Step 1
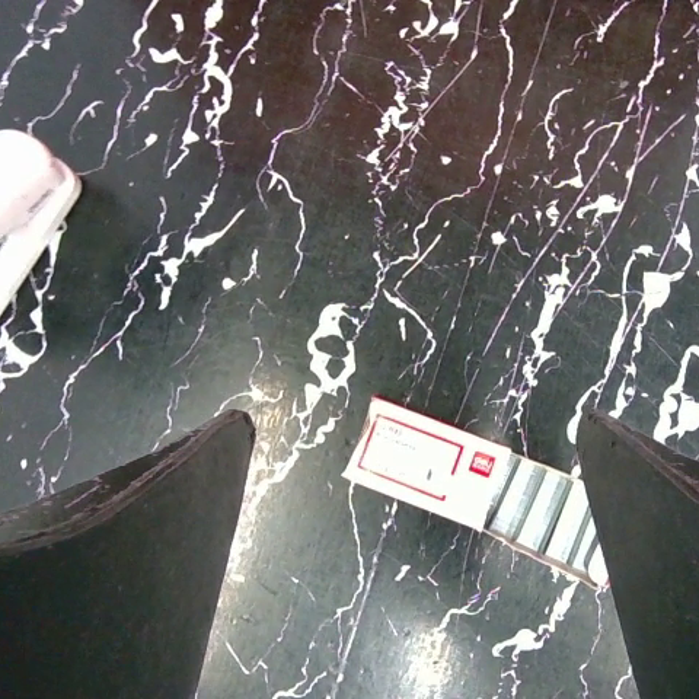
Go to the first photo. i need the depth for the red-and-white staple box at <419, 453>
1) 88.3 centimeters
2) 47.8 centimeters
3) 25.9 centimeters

3)

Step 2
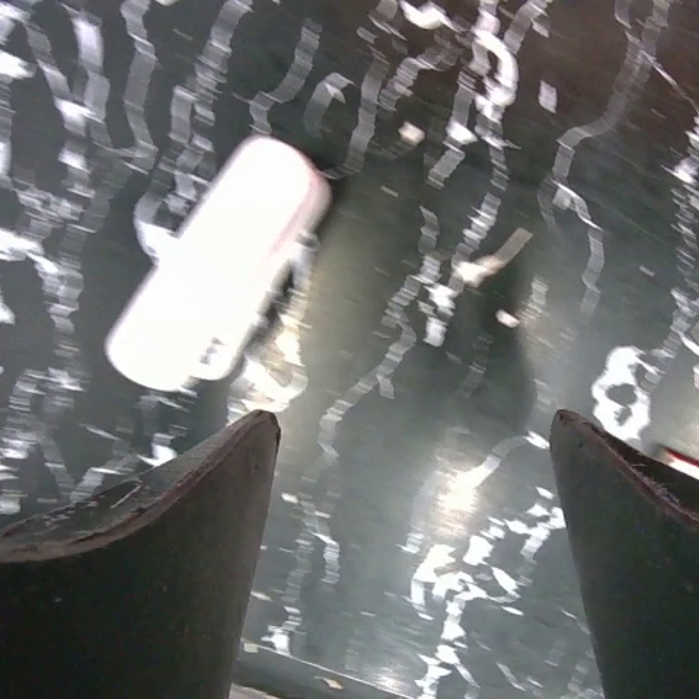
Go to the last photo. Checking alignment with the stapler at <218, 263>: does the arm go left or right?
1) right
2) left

2)

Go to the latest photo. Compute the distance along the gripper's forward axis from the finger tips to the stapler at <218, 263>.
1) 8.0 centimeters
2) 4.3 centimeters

1)

